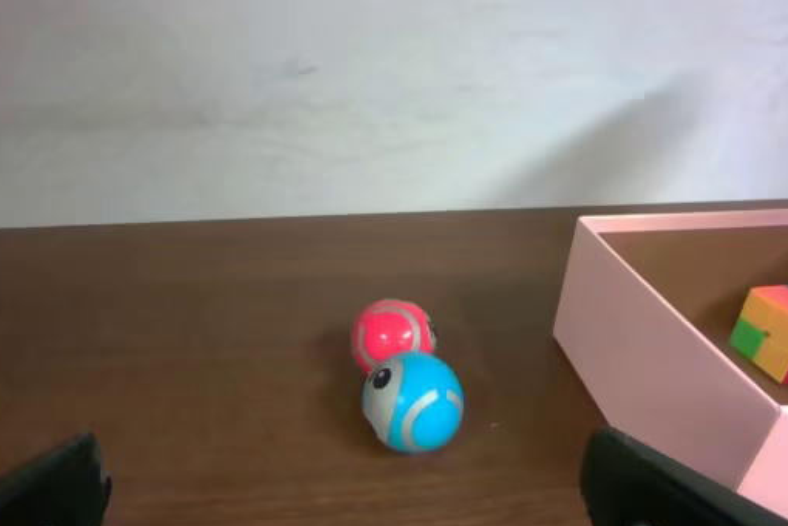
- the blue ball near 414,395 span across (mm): 54
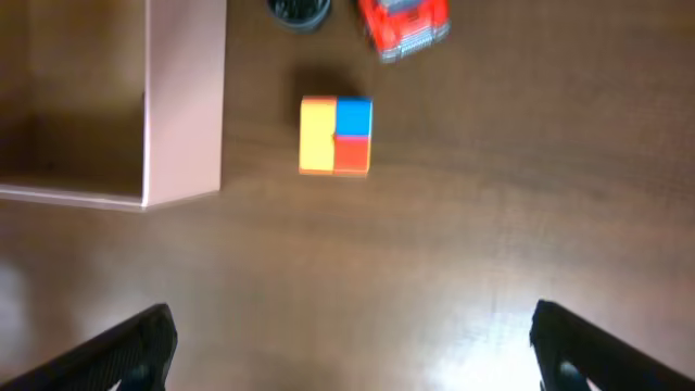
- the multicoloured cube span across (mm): 51
